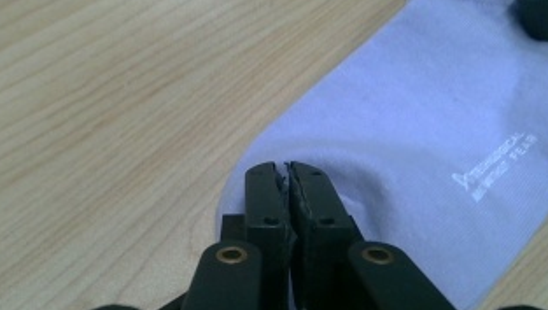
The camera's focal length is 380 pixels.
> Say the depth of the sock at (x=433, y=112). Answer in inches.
5.2
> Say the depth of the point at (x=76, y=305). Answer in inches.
4.2
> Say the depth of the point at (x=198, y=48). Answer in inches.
6.0
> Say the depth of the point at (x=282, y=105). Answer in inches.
5.7
